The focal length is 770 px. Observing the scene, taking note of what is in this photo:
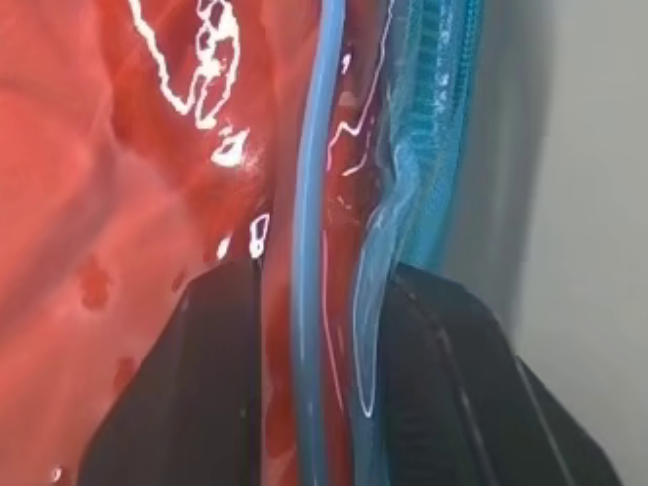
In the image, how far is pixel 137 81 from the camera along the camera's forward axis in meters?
0.117

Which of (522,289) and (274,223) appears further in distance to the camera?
(522,289)

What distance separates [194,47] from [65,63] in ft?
0.078

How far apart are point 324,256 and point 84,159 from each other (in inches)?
1.85

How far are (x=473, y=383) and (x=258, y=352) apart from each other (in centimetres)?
2.0

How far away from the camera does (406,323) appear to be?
0.080 meters

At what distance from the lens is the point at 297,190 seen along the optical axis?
9.4 cm

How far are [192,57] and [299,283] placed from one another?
0.146 ft

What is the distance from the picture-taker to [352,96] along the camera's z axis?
0.100 metres

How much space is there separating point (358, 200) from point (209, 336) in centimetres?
3.2

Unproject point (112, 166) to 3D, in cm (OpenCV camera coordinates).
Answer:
(-3.2, -1.2, 11.5)

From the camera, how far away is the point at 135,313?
109mm

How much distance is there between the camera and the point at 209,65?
0.371 ft

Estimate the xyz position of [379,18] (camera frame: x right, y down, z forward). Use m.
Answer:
(0.007, -0.030, 0.103)

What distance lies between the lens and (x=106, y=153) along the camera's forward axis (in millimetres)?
116

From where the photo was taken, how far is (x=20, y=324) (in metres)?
0.113

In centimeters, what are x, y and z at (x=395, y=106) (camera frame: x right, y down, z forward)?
(0.9, -1.8, 10.1)

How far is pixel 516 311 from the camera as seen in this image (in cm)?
14.3

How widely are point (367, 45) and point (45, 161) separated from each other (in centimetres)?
5.4
